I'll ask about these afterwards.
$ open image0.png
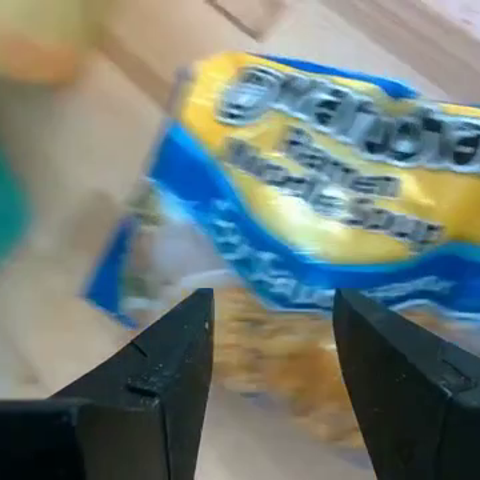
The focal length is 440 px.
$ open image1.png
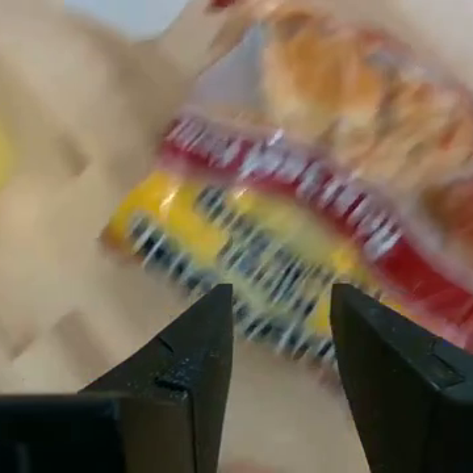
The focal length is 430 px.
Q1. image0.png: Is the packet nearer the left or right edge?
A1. Right.

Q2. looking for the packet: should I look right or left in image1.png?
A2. Right.

